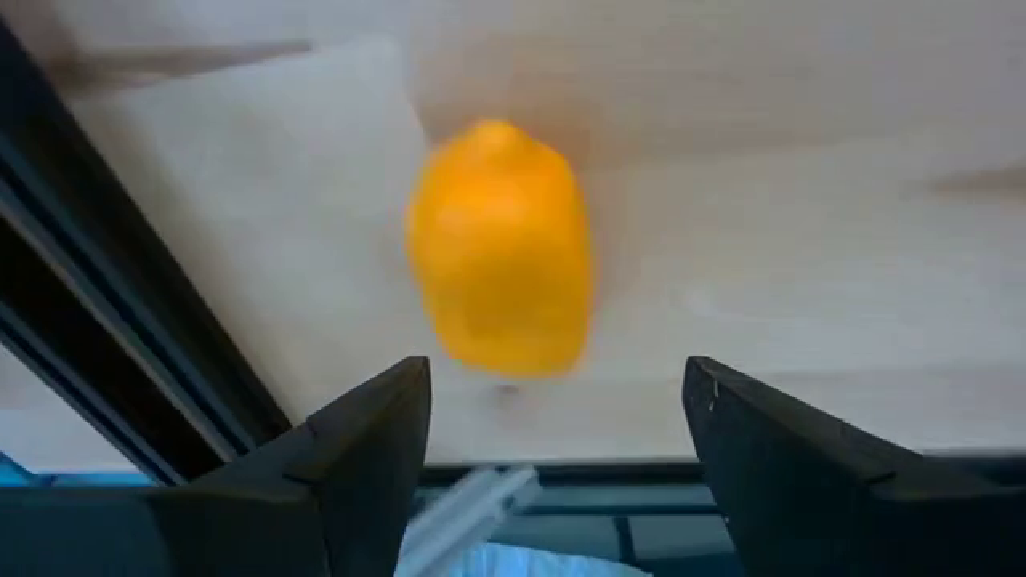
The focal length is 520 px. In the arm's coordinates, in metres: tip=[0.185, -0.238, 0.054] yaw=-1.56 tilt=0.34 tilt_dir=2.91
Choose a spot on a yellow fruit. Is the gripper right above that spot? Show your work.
Yellow fruit: pixel (497, 221)
Where the gripper would land: (566, 283)
Error right in the picture ≈ -0.018 m
Error up in the picture ≈ 0.018 m
Picture right, in the arm's axes = (cos(yaw), sin(yaw)) = (cos(-1.56), sin(-1.56)) = (0.011, -1.000)
Picture up, in the arm's axes = (-sin(yaw), cos(yaw)) = (1.000, 0.011)
Move = error right * picture right + error up * picture up = -0.018 * (0.011, -1.000) + 0.018 * (1.000, 0.011) = (0.018, 0.018) m
Goal = tip + move = (0.185, -0.238) + (0.018, 0.018) = (0.203, -0.220) m
Length of the move = sqrt(0.018^2 + 0.018^2) = 0.025 m
Lined up (within 0.02 m)? 0.025 >= 0.02, so no
